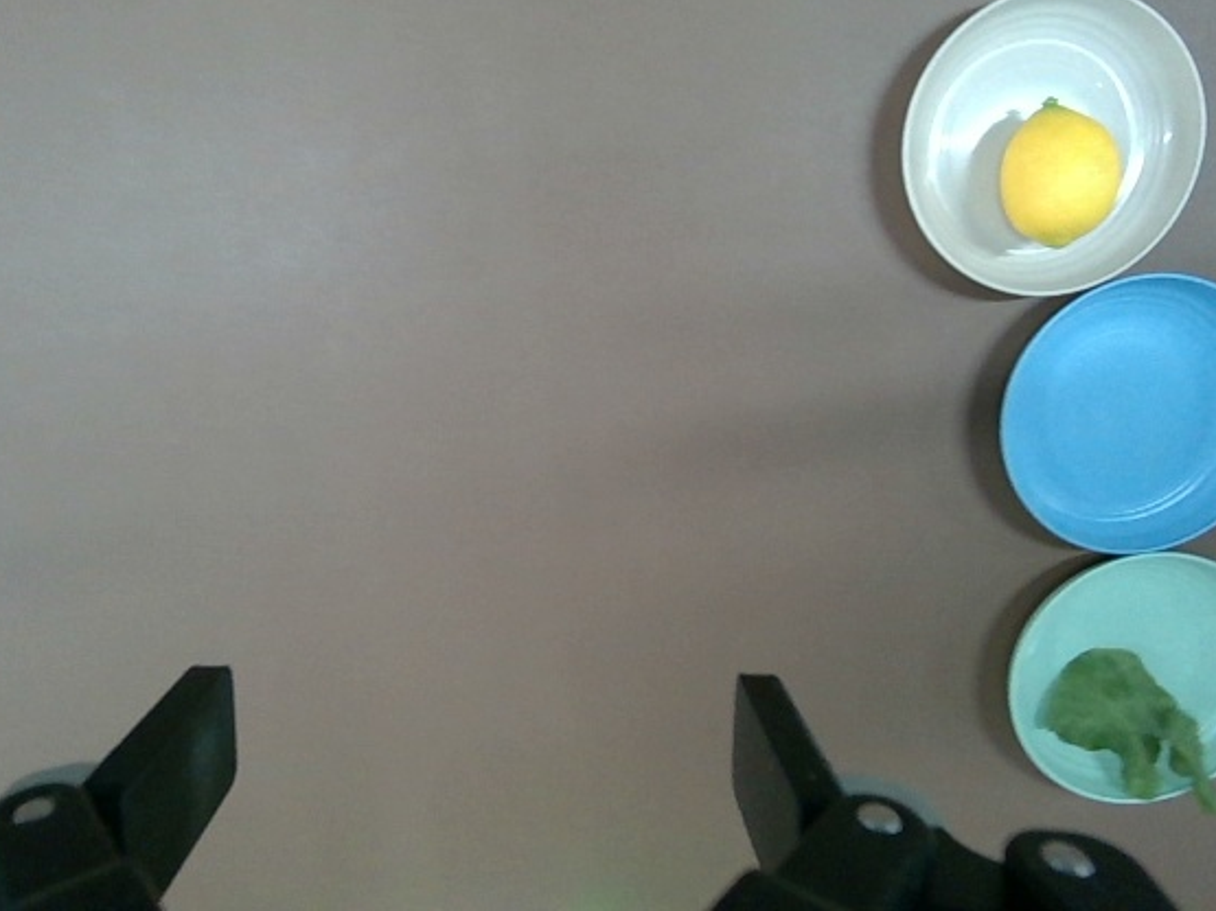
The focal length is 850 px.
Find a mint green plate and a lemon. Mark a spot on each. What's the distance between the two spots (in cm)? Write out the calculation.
Mint green plate: pixel (1162, 605), depth ~ 62.1 cm
Lemon: pixel (1061, 167), depth ~ 51.5 cm
Difference in the image plane ~ 32.7 cm
Depth difference = 62.1 - 51.5 = 10.6 cm
Total distance = sqrt(difference in the image plane**2 + depth difference**2) = sqrt(32.7**2 + 10.6**2) = 34.4 cm
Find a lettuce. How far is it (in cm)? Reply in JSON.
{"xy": [1109, 704], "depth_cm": 62.7}
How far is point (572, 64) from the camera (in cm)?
55.7
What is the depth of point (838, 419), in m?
0.602
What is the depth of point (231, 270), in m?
0.577
